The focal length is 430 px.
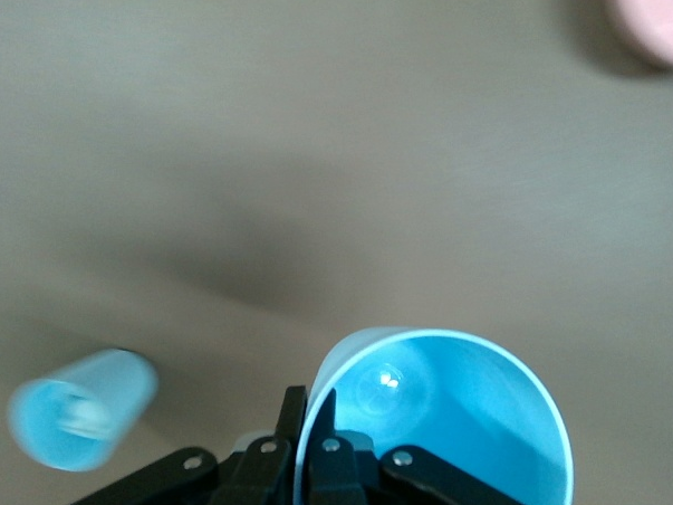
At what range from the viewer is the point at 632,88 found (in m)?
0.311

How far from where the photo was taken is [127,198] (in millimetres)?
379

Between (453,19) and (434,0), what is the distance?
2.0 cm

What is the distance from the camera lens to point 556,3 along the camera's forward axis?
308mm

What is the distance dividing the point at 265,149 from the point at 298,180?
0.038m

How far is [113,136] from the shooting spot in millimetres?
371

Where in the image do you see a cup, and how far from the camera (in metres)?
[449,422], 0.188 metres

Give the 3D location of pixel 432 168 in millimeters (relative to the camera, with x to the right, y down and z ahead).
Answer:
(76, -67, 341)

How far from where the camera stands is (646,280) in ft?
1.097

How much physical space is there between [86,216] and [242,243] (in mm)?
146

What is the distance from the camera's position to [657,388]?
348 mm

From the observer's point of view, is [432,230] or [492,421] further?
[432,230]

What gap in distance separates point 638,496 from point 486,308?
212 millimetres

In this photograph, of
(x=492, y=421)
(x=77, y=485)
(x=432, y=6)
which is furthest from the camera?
(x=77, y=485)

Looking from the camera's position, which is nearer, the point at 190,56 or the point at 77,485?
the point at 190,56

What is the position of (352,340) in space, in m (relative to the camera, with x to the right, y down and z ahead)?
(0.007, 0.038, 0.188)

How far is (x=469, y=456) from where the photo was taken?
0.174 meters

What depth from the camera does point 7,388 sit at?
1.404 feet
